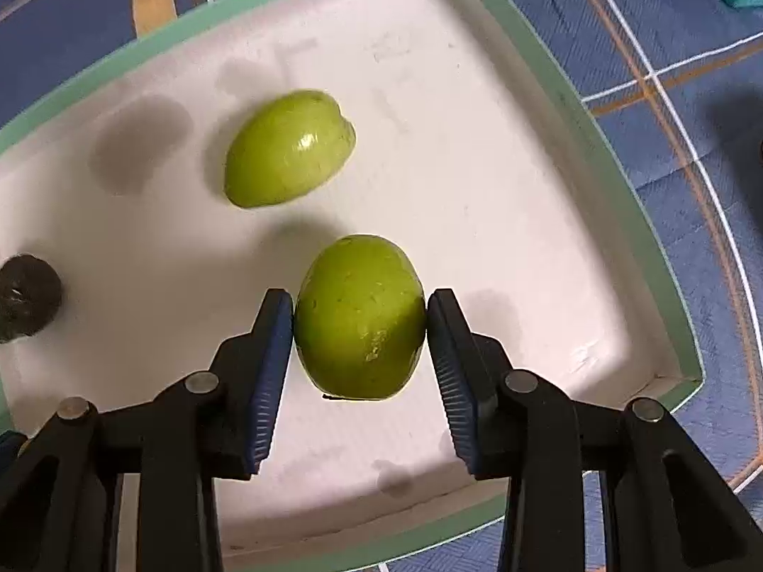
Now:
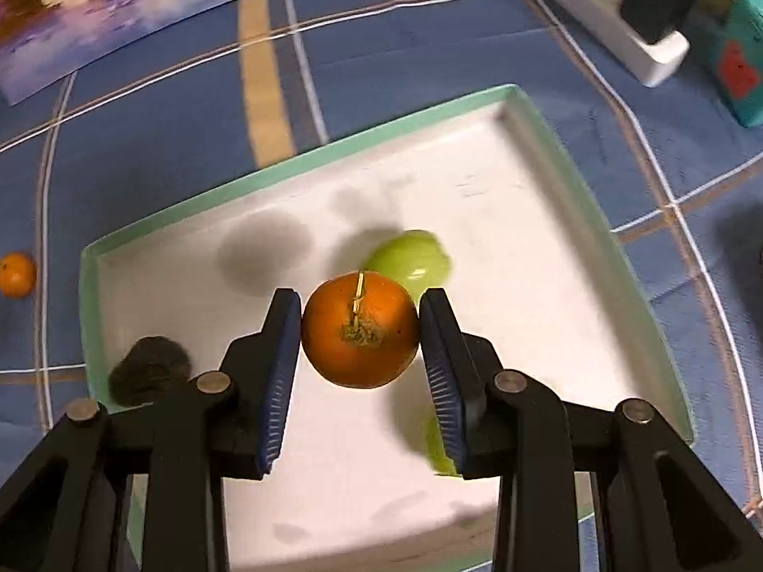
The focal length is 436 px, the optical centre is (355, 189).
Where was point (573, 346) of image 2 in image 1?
[532, 248]
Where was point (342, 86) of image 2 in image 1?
out of view
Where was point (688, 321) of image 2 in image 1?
[682, 222]
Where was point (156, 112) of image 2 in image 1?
[48, 14]
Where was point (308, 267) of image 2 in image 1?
[186, 152]
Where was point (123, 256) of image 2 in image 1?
[3, 171]
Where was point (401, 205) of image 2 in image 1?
[298, 74]
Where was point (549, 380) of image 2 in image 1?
[500, 294]
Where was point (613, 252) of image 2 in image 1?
[579, 120]
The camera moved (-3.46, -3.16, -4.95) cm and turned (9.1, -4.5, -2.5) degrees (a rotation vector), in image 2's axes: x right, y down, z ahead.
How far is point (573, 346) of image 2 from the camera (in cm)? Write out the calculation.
Same point in image 1: (532, 248)
Lens distortion: too large to triangulate
Estimated depth ≈ 19.7 cm
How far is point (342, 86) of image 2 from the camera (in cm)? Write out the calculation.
Same point in image 1: out of view, so can't triangulate
Estimated depth ≈ 28.9 cm
